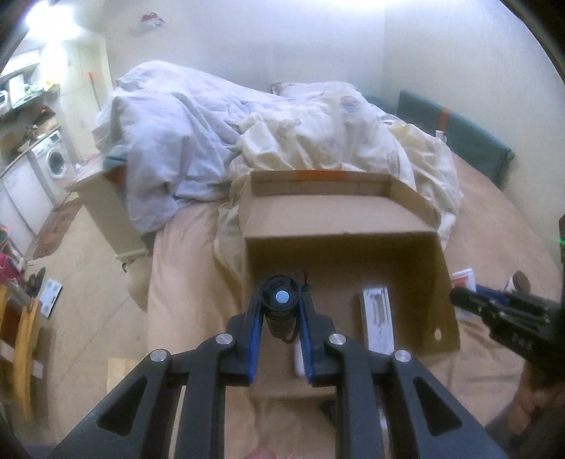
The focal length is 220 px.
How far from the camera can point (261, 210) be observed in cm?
33.5

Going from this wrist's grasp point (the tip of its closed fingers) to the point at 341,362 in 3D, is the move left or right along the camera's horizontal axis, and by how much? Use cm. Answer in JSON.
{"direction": "right", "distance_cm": 2.3}

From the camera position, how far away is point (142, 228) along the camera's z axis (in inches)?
16.59

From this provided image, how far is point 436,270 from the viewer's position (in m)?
0.263

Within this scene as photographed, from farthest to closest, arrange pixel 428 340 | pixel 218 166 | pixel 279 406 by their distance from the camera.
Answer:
pixel 218 166 > pixel 428 340 > pixel 279 406

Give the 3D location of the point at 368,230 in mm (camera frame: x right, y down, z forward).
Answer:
(114, -13, 266)

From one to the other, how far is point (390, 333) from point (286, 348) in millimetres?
159

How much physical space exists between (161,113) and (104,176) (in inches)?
7.25

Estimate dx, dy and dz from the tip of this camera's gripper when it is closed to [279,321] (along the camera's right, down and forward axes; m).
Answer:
(0.000, 0.008, -0.022)

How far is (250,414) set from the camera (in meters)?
0.225

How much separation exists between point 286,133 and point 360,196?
0.208 metres

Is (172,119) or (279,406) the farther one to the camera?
(172,119)

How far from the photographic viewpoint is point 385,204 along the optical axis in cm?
36.0

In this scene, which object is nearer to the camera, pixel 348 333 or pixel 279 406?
pixel 279 406

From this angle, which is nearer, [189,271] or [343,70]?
[189,271]

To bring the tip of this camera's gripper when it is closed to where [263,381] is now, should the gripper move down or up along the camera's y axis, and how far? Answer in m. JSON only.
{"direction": "down", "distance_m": 0.167}

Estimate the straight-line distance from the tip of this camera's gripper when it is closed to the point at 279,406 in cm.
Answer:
21.9

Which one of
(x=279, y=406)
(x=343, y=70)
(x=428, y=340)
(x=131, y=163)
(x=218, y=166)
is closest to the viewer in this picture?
(x=279, y=406)

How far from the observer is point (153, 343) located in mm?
293

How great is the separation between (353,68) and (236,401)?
198.2 cm

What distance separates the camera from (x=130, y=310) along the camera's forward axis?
2.671ft

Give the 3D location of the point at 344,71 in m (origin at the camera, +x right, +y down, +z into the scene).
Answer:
(0.503, -1.314, 1.269)

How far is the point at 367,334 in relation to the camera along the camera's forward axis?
0.283 metres

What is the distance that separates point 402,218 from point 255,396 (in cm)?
31.2

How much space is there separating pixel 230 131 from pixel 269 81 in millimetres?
1034

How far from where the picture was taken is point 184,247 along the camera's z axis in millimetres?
432

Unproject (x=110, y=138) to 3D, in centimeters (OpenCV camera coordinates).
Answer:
(-46.6, -27.7, 41.3)
